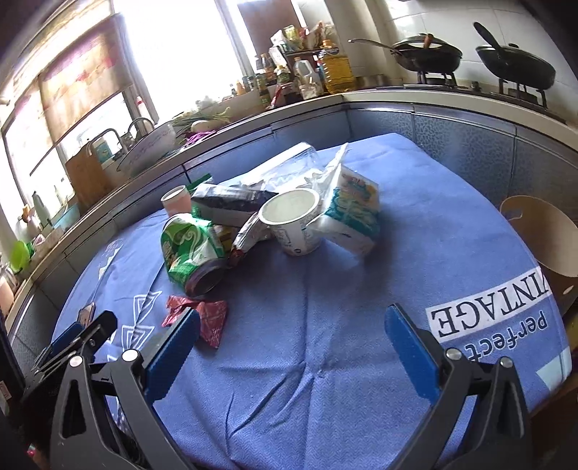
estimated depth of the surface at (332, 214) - 8 in
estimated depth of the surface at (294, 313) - 8 in
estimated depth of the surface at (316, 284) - 9 in
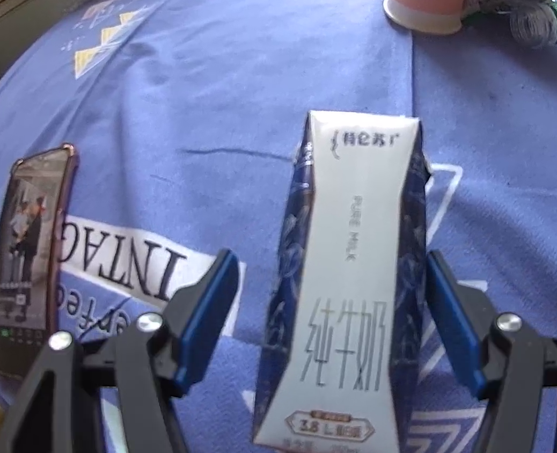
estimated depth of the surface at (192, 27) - 10 in
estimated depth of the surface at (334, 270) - 4 in
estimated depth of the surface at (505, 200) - 6 in
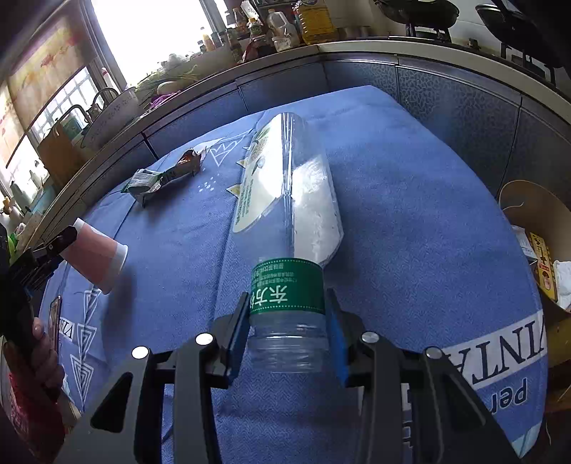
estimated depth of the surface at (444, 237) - 5 in
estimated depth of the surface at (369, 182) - 7 in
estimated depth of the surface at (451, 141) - 17 in
